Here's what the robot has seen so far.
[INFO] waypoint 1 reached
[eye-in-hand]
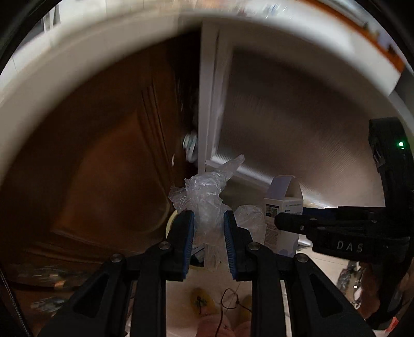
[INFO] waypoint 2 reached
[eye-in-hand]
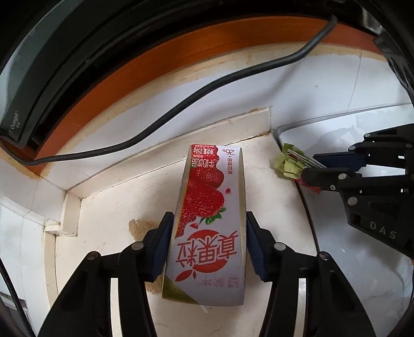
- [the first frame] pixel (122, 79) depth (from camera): 4.9 inches
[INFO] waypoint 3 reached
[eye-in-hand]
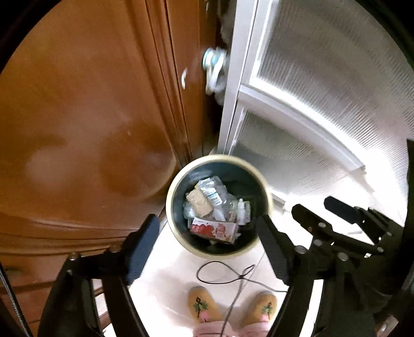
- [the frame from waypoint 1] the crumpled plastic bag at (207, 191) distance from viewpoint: 5.5 inches
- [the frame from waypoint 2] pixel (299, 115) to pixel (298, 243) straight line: 6.1 inches
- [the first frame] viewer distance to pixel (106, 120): 5.3 inches
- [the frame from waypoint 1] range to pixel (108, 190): 7.1 inches
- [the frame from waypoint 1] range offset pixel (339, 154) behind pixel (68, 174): 4.0 inches
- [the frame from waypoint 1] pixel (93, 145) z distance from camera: 5.1 inches
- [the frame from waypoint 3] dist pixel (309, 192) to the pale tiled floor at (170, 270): 21.1 inches
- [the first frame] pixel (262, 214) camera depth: 6.1 inches
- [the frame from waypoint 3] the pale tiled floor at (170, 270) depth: 19.9 inches
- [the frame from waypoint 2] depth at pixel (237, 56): 4.2 inches
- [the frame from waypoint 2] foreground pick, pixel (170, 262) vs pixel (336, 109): pixel (170, 262)
